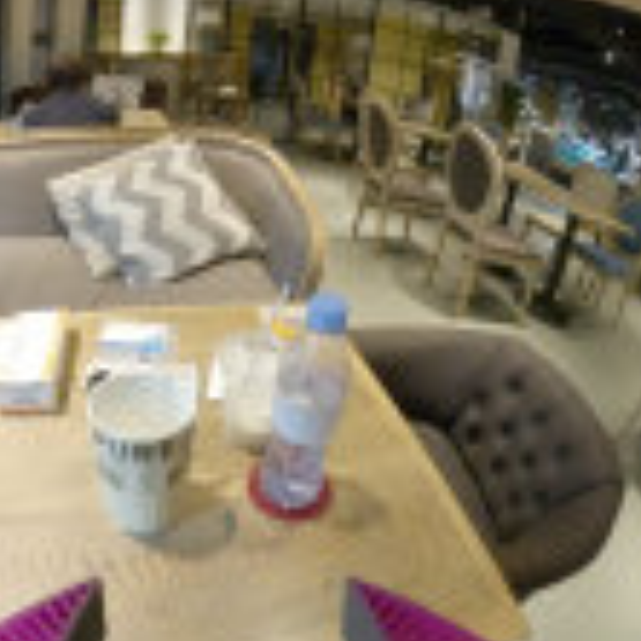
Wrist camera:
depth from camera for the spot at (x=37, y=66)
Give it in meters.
4.071 meters

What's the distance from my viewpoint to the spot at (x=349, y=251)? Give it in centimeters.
328.4 centimeters

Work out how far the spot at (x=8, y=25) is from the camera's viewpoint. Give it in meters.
3.392 meters

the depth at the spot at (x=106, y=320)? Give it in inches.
27.9 inches

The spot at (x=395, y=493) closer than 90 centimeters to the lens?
yes

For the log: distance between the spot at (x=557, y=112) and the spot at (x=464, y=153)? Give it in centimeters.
538.2 centimeters

